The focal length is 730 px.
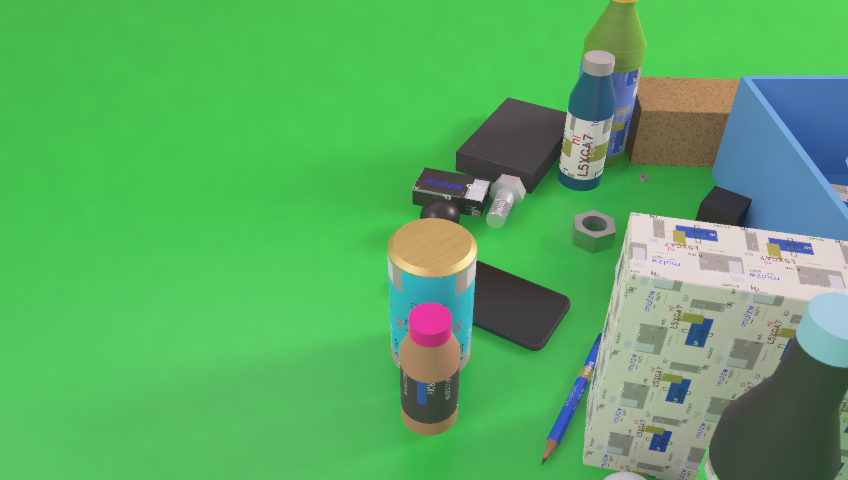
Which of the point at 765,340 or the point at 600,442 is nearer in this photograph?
the point at 765,340

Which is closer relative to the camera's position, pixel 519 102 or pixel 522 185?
pixel 522 185

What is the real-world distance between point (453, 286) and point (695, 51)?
0.721 meters

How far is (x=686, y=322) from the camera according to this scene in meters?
0.422

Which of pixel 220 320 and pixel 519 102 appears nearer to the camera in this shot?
pixel 220 320

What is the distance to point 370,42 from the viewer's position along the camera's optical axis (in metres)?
1.076

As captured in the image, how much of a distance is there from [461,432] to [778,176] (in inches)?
14.82

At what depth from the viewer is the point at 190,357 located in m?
0.607

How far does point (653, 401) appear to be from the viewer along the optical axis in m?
0.471

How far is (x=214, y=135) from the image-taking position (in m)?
0.876

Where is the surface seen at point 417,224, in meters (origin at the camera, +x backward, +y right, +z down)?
(-0.549, -0.005, -0.012)

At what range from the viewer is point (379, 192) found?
78.7cm

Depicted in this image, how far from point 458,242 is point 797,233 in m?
0.315

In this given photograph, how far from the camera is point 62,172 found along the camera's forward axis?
81.5cm

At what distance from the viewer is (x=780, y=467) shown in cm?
35.9

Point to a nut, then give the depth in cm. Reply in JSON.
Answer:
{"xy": [593, 231], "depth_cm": 70.4}

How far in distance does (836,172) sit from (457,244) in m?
0.521

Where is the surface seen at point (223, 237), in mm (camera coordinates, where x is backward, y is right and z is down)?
(-728, -201, -2)

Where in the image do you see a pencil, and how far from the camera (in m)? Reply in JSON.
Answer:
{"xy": [572, 401], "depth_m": 0.562}
